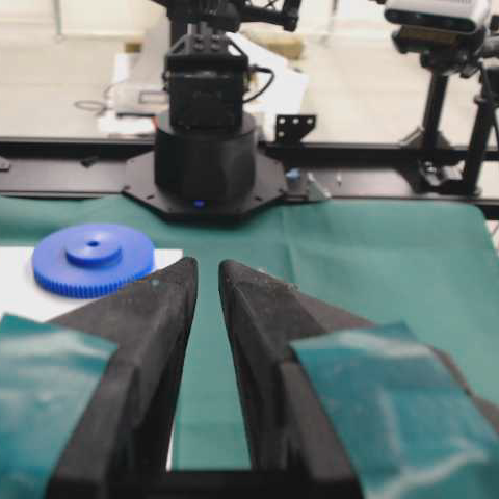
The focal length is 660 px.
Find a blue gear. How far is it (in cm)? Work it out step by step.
Pixel: (88, 260)
Edge pixels: (32, 260), (153, 260)
Apparent span = 153 − 32 = 121 px
Actual span ≈ 11.5 cm
Depth = focal length × actual span ÷ apparent span = 660 × 11.5 ÷ 121 = 62.7 cm
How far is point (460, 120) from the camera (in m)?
2.65
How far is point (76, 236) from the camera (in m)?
0.66
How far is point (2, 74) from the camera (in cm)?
331.1
